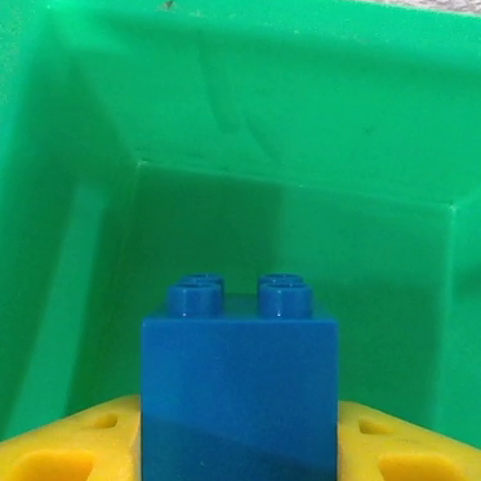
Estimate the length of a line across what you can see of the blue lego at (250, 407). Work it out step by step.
True size ≈ 3.1 cm
Edge pixels: (141, 407), (337, 407)
Apparent size = 337 - 141 = 196 px
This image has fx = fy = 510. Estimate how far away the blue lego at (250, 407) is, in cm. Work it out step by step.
Depth = focal length * true size / apparent size = 510 * 3.1 / 196 = 8.1 cm
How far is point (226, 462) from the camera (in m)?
0.08
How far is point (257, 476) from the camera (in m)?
0.08
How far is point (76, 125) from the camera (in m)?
0.11
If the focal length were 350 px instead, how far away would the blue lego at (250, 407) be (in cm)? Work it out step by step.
Depth = focal length * true size / apparent size = 350 * 3.1 / 196 = 5.5 cm
